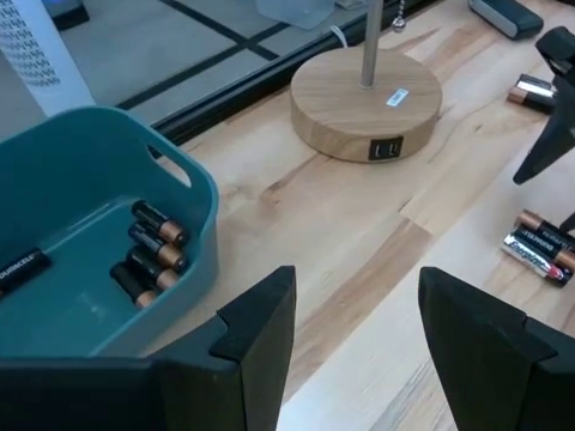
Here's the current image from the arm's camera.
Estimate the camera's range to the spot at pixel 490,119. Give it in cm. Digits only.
36.5
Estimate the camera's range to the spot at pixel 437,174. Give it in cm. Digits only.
32.4
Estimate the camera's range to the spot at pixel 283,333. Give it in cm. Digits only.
8.3
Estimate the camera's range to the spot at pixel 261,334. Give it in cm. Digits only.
6.9
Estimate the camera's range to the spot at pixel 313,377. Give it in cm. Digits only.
22.8
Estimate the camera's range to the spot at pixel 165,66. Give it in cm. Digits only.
201.5
